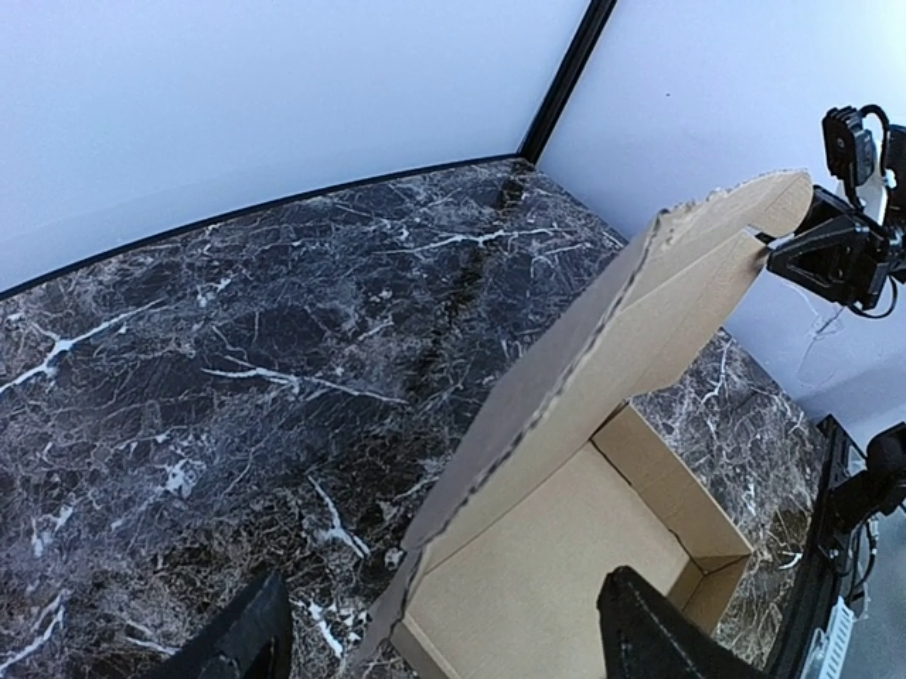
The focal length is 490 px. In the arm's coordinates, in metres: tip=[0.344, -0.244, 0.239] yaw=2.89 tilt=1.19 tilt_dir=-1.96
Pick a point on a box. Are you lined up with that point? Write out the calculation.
Box: pixel (558, 491)
Where the gripper would land if lowered straight down: (333, 667)
Offset right in the image ~ 0.172 m
Offset up in the image ~ 0.150 m
Image right, in the arm's axes = (cos(yaw), sin(yaw)) = (cos(2.89), sin(2.89)) = (-0.969, 0.249)
Image up, in the arm's axes = (-sin(yaw), cos(yaw)) = (-0.249, -0.969)
Move = offset right * image right + offset up * image up = 0.172 * (-0.969, 0.249) + 0.150 * (-0.249, -0.969) = (-0.204, -0.103) m
Goal = tip + move = (0.344, -0.244) + (-0.204, -0.103) = (0.140, -0.347) m
Distance to move = sqrt((-0.204)**2 + (-0.103)**2) = 0.229 m
Lined up (within 0.02 m)? 0.229 >= 0.02, so no
